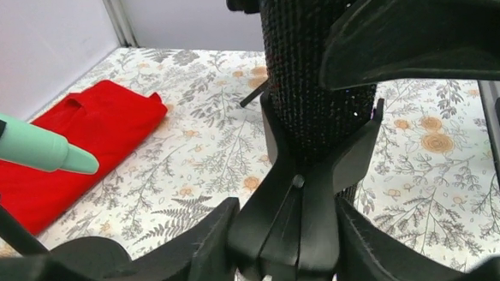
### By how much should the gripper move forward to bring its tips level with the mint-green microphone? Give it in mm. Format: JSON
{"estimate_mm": 99}

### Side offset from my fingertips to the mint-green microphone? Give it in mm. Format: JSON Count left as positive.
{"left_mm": 195}

